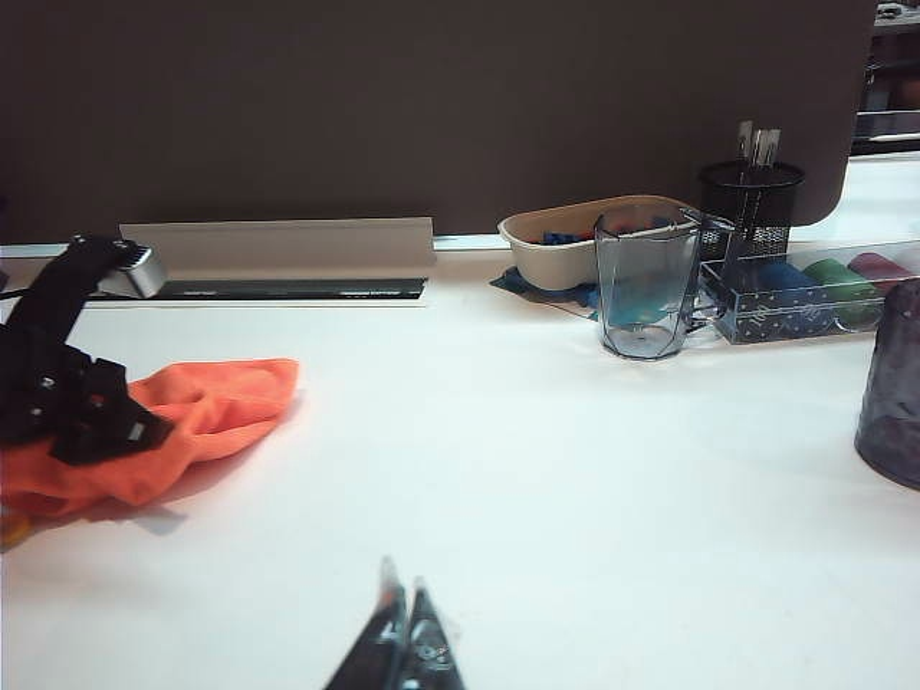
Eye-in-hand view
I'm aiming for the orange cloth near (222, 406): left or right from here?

Left, that's it.

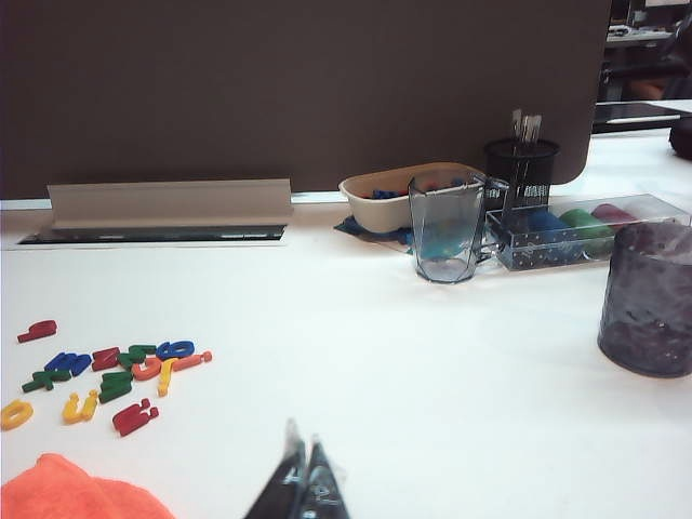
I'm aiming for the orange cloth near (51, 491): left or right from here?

Left, that's it.

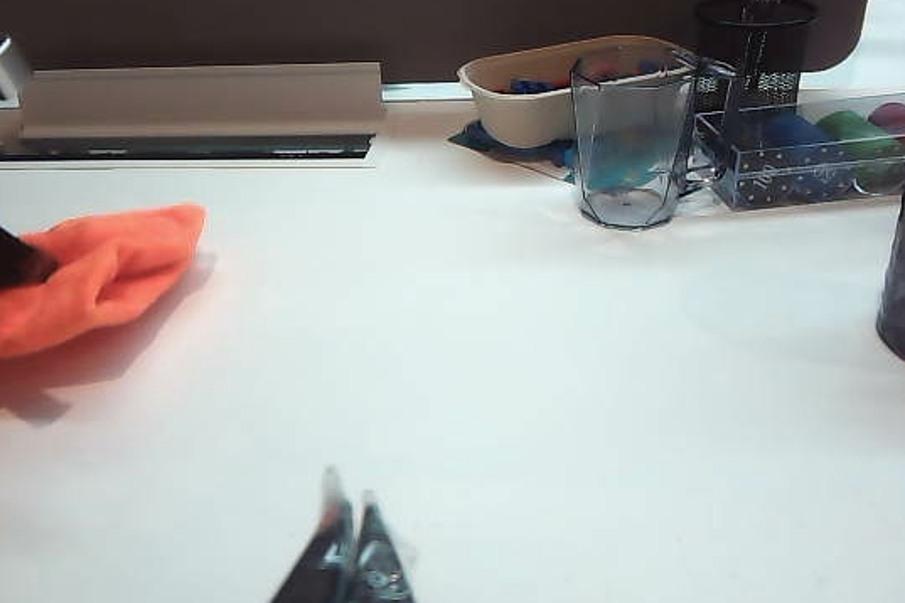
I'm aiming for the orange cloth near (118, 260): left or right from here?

Left, that's it.

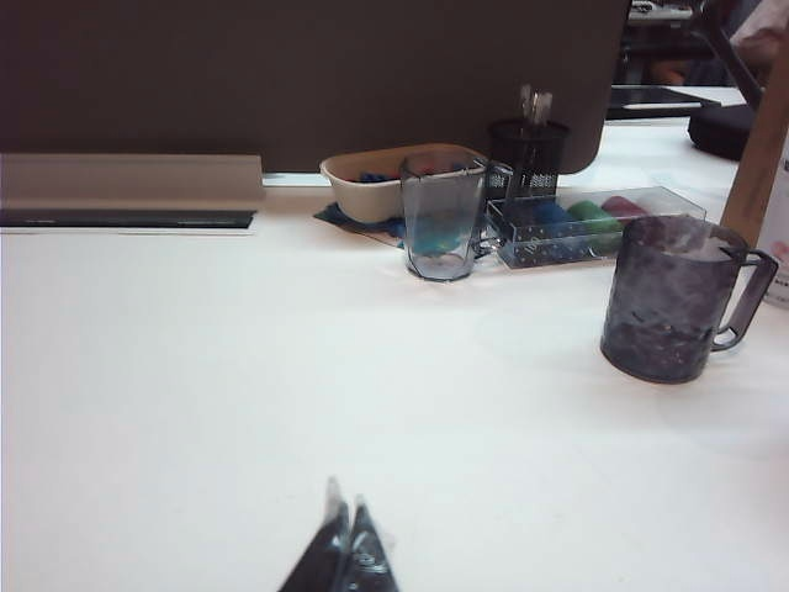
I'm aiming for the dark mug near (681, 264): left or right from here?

Right, that's it.

